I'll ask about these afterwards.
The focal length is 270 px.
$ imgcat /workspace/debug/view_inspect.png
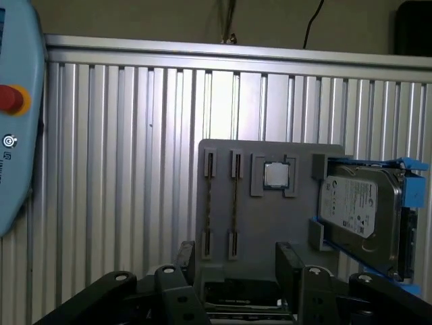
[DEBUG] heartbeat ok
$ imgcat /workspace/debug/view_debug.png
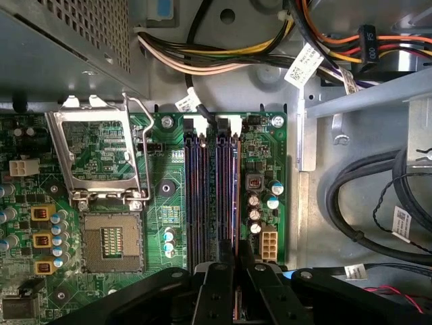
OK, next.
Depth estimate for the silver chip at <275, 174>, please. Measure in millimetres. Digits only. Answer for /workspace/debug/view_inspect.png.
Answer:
360
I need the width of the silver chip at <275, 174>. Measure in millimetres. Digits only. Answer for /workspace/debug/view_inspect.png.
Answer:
33
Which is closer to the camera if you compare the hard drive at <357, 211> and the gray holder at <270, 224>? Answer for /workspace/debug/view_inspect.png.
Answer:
hard drive
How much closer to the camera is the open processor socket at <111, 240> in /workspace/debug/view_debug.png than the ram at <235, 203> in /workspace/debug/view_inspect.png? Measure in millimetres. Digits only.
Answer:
185
